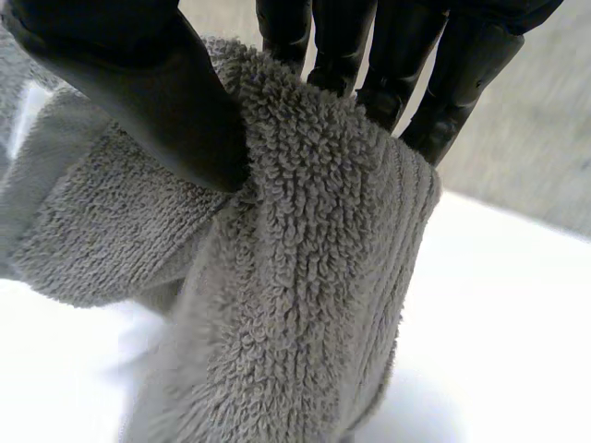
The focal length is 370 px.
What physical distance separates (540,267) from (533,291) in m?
0.058

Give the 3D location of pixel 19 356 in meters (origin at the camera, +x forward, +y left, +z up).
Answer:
(0.353, 0.267, -0.136)

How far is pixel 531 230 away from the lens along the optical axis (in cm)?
55.3

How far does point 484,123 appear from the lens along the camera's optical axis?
1.882ft

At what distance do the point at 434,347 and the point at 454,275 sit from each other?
0.408 ft

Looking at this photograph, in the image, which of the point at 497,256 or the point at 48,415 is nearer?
the point at 48,415

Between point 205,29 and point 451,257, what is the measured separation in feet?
2.423

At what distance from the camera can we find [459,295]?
0.435m

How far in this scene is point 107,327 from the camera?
1.257 ft

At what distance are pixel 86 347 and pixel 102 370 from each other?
0.034 m

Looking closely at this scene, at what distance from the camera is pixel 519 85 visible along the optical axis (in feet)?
1.741

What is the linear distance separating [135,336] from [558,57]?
0.642m

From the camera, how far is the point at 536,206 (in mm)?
569

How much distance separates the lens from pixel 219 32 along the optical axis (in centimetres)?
82.4

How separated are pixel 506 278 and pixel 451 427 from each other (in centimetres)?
23.1

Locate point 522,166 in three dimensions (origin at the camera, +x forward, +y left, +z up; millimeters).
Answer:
(562, -358, 81)

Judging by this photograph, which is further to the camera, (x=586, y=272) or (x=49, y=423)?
(x=586, y=272)

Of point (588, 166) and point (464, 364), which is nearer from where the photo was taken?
point (464, 364)

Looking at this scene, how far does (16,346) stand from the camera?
0.360 metres

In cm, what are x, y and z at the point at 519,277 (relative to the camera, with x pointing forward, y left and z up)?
(46.5, -29.3, -7.6)

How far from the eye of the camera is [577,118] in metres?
0.505
